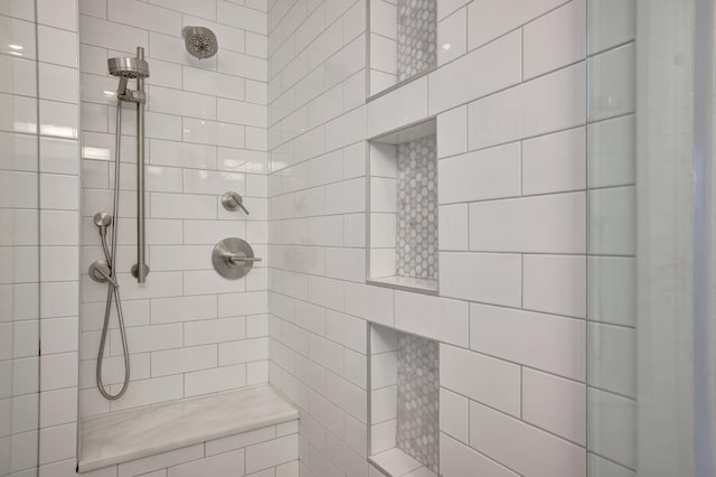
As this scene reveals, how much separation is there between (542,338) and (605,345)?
0.21 meters

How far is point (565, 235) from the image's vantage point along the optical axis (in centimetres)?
69

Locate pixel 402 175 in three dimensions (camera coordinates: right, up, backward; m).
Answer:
(0.15, 0.21, -1.27)

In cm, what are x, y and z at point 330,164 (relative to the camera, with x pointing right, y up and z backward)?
(-10, 27, -142)

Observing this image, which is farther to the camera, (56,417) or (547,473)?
(56,417)

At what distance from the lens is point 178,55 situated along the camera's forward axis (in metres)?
1.78

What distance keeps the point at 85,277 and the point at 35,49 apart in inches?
33.3

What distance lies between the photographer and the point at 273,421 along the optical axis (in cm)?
160

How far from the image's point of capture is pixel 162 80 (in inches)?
68.5

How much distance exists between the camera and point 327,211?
1437 mm

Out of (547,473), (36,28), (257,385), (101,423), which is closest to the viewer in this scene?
(547,473)

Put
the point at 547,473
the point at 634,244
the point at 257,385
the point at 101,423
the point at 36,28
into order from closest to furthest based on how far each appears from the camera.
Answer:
the point at 634,244
the point at 547,473
the point at 36,28
the point at 101,423
the point at 257,385

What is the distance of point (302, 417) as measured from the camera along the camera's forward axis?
1629mm

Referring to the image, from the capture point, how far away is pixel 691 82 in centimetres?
41

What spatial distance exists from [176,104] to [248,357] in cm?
125

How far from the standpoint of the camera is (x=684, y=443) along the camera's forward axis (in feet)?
1.43

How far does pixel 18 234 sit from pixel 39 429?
0.63 meters

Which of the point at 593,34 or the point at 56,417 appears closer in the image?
the point at 593,34

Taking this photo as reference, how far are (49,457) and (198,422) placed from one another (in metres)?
0.48

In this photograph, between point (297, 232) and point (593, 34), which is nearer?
point (593, 34)

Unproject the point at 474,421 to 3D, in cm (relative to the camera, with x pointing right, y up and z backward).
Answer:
(26, -41, -87)

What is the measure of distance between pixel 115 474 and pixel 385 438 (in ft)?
3.17

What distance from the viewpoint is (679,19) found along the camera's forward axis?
1.39 ft
